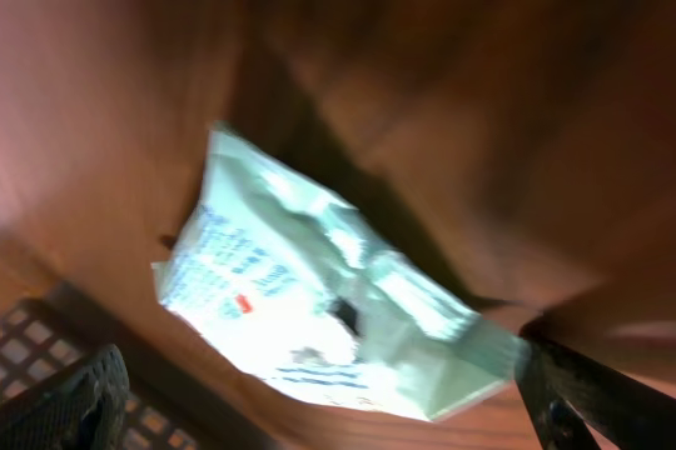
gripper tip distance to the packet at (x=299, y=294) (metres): 0.020
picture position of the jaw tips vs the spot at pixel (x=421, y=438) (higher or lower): higher
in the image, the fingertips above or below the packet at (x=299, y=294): below
